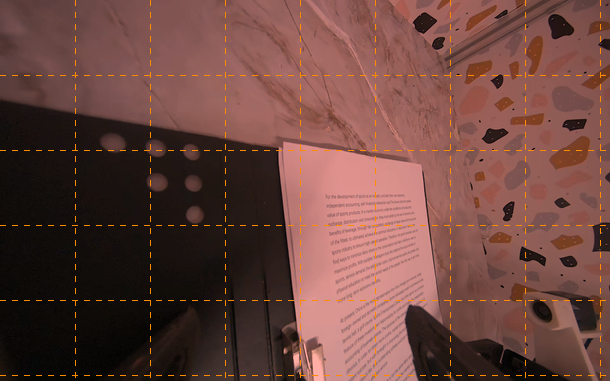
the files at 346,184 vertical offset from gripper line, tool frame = 0.7 inches up
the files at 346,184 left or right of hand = Right
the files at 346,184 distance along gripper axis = 4.2 inches
